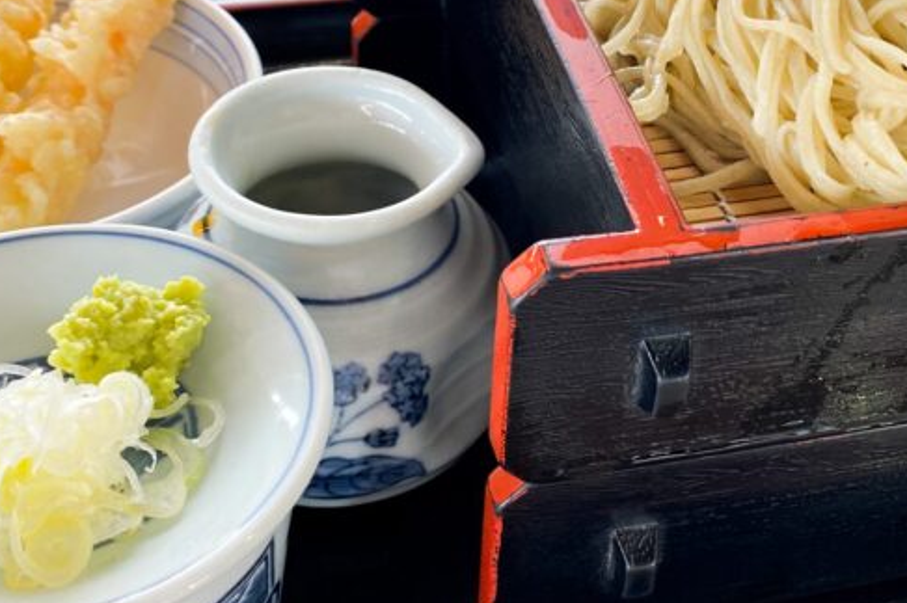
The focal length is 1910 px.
Estimate the true distance between the small blue and white bowl at x=138, y=592 and the stacked lacquer seiro box at x=891, y=309.
A: 29 cm
B: 14 cm
=> B
The blue and white ceramic pitcher and the small blue and white bowl at x=138, y=592: which one is nearer to the camera?
A: the small blue and white bowl
B: the blue and white ceramic pitcher
=> A
How long do you think the blue and white ceramic pitcher is?
A: 9 cm
B: 31 cm
C: 20 cm
D: 13 cm
=> A
Depth estimate for the stacked lacquer seiro box at x=891, y=309, please.
A: 21 cm
B: 8 cm
C: 34 cm
D: 13 cm
=> C
